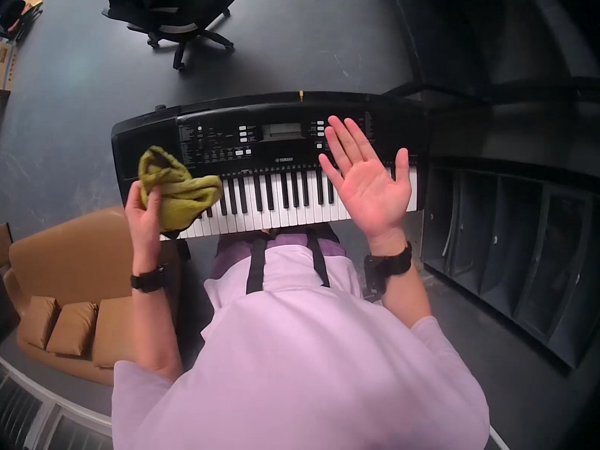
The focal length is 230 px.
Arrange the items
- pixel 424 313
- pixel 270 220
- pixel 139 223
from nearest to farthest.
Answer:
pixel 139 223 < pixel 424 313 < pixel 270 220

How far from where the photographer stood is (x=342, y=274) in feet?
1.647

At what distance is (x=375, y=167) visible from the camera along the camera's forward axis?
0.332 meters

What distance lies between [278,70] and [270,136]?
42.40 inches

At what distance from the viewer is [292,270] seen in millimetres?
461

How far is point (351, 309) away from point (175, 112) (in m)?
0.578

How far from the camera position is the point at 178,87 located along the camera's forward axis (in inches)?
45.07

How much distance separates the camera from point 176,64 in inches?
42.56

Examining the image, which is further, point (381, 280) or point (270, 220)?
point (270, 220)

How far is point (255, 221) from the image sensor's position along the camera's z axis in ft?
1.951

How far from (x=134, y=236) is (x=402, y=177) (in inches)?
17.64

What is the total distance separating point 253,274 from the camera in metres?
0.457

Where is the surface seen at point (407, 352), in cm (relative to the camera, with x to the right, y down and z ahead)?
(14.2, 16.5, 24.3)

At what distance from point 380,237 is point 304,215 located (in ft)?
0.969

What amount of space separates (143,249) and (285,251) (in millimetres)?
310

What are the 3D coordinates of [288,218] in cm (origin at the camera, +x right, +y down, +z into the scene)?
(-3.0, -1.8, 60.9)

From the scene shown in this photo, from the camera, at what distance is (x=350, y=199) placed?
34.4cm

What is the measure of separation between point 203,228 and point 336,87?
4.477 ft

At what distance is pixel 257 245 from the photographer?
0.580 metres

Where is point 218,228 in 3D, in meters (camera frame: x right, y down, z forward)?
(-0.213, 0.011, 0.580)

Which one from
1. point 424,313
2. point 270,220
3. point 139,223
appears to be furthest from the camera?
point 270,220

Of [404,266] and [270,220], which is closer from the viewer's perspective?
[404,266]

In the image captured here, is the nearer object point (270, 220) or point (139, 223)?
point (139, 223)
